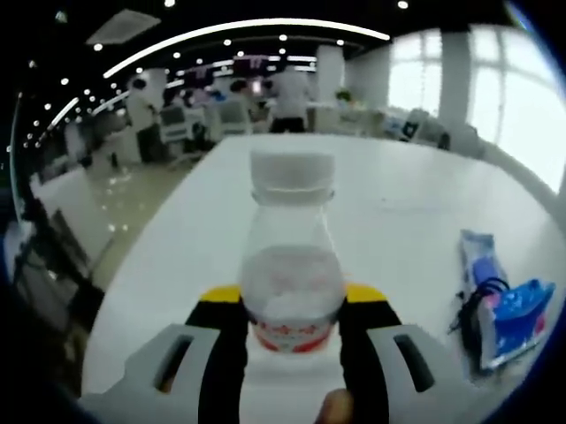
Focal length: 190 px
The image puts the point at x=231, y=185 at a depth of 16.0 inches.
In this photo, of the point at x=328, y=89 and the point at x=370, y=157, the one closer to the camera is the point at x=370, y=157.
Depth comparison of the point at x=286, y=344 and the point at x=394, y=185: the farther is the point at x=394, y=185.
The point at x=169, y=145 sits 94.0 inches from the camera.
The straight-line distance between the point at x=328, y=89 and the point at x=231, y=185 is 204.1 inches.
The straight-line distance between the point at x=141, y=168 and the point at x=286, y=344 is 153.5 inches.
From where the picture was taken, the point at x=141, y=168 is about 105.3 inches away.
A string stretched from the point at x=169, y=145 to the point at x=394, y=185 would measure 120.4 inches.
